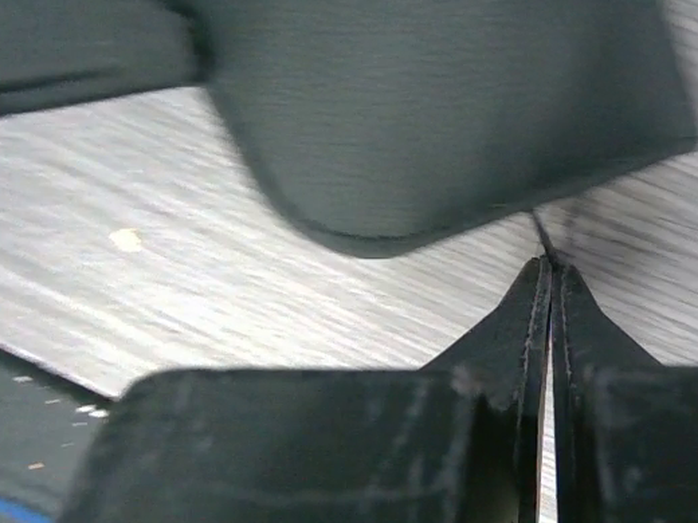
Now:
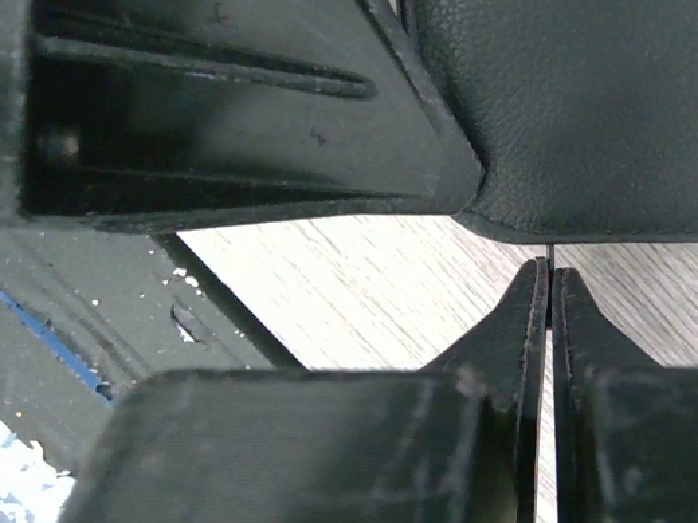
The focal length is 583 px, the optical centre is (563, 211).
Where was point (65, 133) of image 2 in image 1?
out of view
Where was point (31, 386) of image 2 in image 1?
out of view
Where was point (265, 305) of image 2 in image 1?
hidden
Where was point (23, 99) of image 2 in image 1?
out of view
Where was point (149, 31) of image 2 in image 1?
out of view
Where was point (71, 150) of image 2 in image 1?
out of view
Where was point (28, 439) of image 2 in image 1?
out of view
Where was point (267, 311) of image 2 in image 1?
hidden
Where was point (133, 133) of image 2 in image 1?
moved
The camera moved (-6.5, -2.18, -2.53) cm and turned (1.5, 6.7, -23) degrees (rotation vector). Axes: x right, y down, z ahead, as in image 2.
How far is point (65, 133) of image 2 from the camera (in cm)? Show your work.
In image 1: out of view, so can't triangulate
Estimated depth ~ 7.8 cm
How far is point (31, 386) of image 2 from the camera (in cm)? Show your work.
In image 1: out of view, so can't triangulate
Estimated depth ~ 21.2 cm
